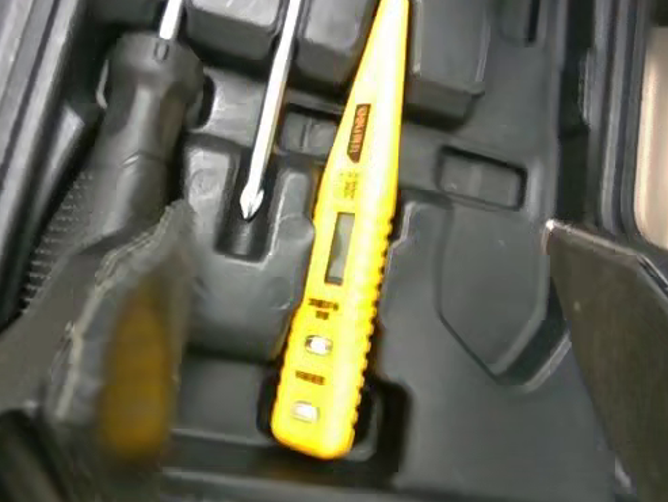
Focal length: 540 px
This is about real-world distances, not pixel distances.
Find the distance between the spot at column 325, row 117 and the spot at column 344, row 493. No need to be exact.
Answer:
Around 3 inches
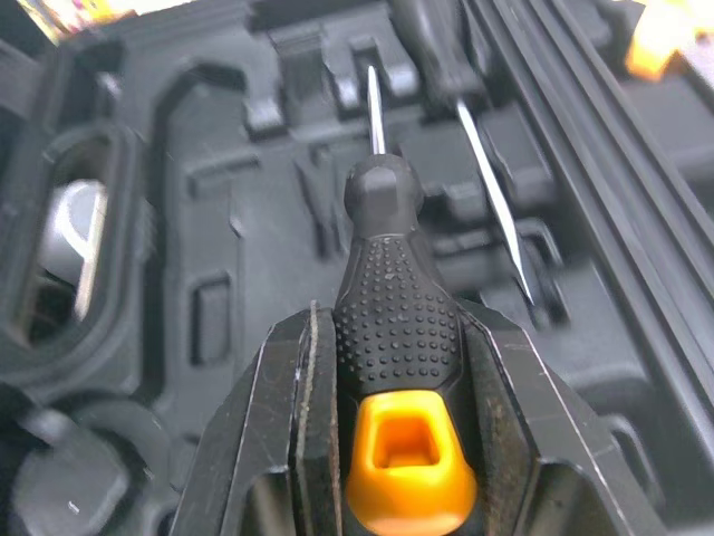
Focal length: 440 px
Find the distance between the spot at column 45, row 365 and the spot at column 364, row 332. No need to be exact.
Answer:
Around 4 inches
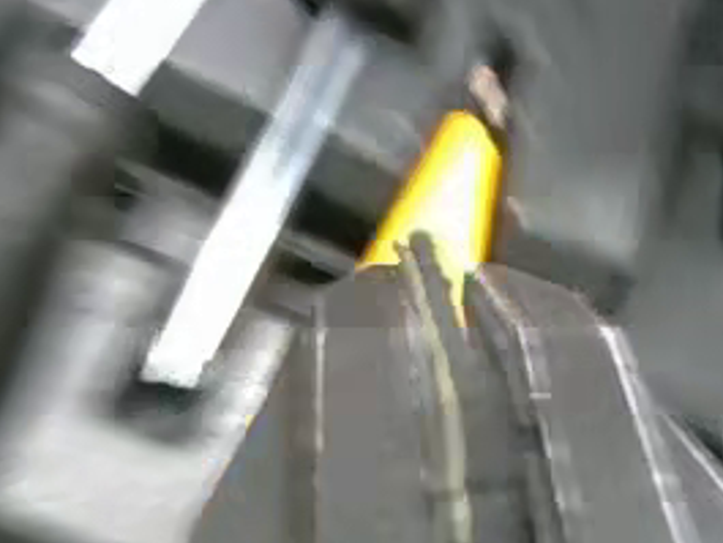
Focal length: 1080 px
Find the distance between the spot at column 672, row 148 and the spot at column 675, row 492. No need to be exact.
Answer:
Around 6 inches
